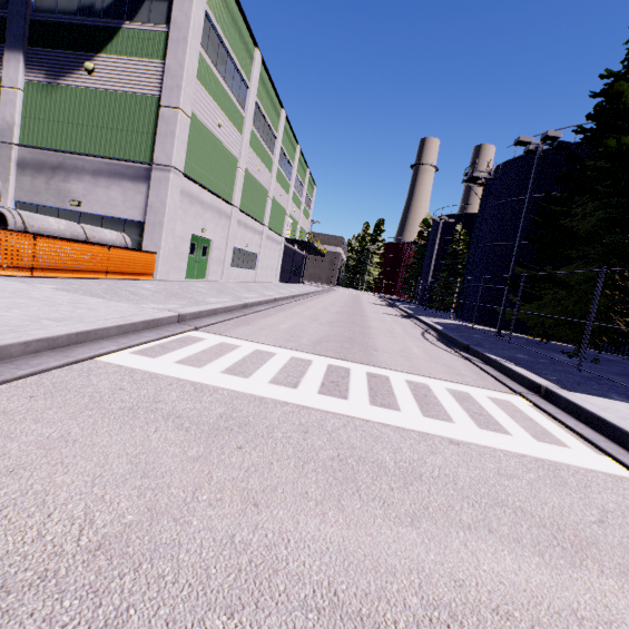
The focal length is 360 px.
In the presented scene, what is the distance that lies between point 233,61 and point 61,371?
21.9m

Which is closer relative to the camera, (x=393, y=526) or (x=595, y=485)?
(x=393, y=526)

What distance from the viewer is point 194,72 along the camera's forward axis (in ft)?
51.8

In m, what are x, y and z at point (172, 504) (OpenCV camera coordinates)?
(-0.89, 1.19, 2.22)

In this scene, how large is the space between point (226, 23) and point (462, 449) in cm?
2277

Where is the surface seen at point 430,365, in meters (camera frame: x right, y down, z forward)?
(2.64, 1.17, 8.23)

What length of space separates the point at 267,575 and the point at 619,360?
70.8 feet

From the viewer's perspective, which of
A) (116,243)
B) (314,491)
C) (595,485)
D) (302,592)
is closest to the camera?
(302,592)

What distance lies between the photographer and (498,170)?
27.5 m

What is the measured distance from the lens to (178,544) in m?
1.92

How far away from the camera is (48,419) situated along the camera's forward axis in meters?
2.93

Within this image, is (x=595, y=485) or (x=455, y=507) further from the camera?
(x=595, y=485)

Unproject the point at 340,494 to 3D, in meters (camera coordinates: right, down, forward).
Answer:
(0.18, 1.33, 2.65)

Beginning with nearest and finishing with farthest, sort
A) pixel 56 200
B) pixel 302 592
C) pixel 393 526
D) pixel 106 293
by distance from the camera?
pixel 302 592
pixel 393 526
pixel 106 293
pixel 56 200

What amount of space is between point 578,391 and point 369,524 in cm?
820

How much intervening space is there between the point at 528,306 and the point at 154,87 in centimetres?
2073

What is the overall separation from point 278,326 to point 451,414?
19.2ft

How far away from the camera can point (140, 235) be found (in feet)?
53.6

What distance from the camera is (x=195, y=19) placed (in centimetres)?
1510

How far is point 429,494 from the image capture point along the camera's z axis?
2.87 m

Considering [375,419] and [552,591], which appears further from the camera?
[375,419]

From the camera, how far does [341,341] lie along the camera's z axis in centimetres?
939

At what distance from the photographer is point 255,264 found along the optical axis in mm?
31703
